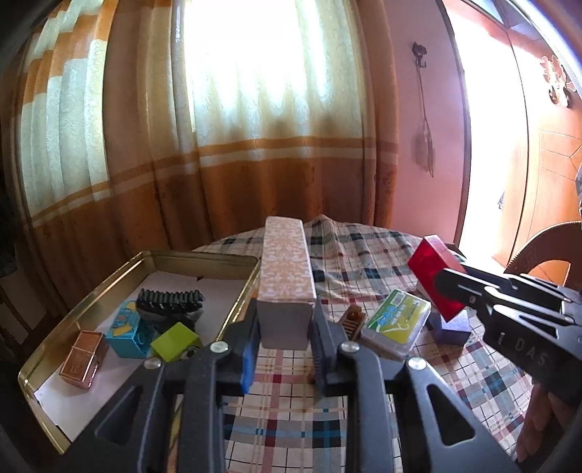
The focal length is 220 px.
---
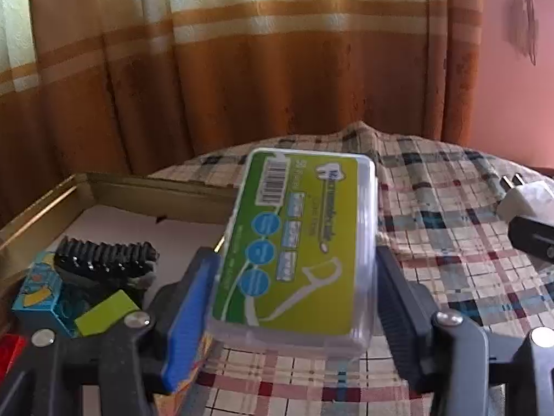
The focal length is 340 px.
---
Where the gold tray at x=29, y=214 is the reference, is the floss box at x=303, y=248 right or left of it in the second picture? right
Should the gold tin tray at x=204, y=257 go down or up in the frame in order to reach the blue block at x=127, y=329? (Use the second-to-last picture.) down
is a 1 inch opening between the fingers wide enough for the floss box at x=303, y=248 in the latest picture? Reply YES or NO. NO
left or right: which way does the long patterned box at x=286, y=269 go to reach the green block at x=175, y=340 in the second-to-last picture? left
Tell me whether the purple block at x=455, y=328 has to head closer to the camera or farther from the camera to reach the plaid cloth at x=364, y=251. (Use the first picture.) farther
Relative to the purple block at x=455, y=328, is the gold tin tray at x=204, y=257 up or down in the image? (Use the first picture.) up
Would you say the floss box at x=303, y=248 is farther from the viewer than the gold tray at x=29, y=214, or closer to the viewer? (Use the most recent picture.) closer
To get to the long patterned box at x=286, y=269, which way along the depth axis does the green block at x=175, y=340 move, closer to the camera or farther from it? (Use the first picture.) closer
